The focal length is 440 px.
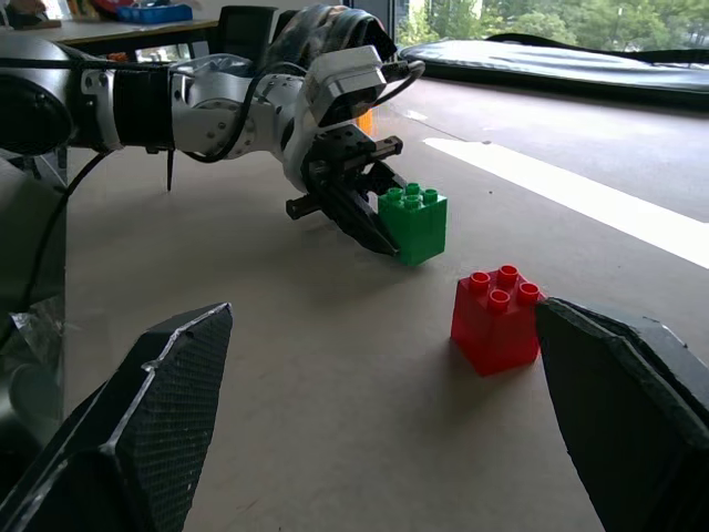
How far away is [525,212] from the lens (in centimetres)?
34.4

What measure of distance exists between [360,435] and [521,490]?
66mm

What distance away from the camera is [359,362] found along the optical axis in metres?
0.221

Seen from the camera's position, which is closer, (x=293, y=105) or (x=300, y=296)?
(x=300, y=296)

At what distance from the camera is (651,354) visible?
0.067 m

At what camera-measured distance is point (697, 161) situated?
0.413 m

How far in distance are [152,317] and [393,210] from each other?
16.3 cm

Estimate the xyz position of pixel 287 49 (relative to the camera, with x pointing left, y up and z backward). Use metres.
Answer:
(0.136, 0.487, -0.984)

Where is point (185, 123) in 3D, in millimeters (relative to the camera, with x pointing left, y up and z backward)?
(126, 109, -339)

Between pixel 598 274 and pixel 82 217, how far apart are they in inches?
15.73

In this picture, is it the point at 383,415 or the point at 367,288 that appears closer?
the point at 383,415

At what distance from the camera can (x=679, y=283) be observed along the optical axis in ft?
0.856

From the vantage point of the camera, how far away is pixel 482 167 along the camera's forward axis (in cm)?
41.9

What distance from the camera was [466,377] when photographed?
0.687ft

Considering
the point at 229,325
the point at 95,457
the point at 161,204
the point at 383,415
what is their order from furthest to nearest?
the point at 161,204
the point at 383,415
the point at 229,325
the point at 95,457

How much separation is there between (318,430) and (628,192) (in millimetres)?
332

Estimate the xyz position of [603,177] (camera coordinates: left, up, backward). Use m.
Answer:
(-0.230, 0.078, -0.389)

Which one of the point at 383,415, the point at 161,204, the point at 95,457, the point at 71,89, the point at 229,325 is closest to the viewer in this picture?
the point at 95,457

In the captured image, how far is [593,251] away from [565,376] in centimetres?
24.5

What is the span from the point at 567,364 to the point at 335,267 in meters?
0.216

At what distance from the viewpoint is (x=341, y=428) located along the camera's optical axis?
191 millimetres

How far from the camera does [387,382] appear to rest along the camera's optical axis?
21.0 cm

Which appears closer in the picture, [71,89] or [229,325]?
[229,325]
